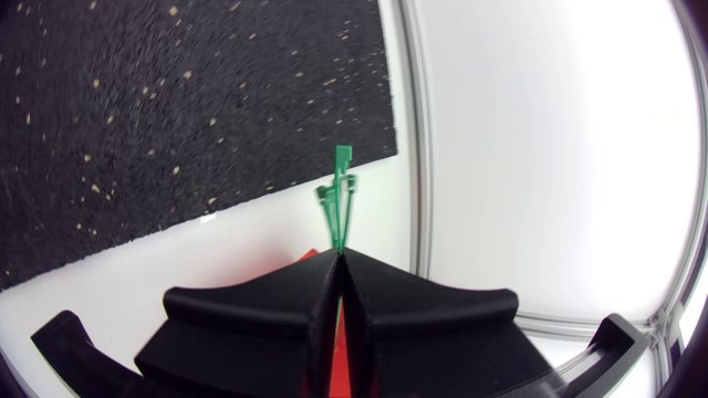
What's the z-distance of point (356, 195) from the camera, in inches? 13.7
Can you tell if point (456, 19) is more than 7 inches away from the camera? Yes
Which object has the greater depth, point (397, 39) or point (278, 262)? point (397, 39)
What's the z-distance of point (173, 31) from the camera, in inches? 5.1
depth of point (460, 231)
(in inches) 19.6
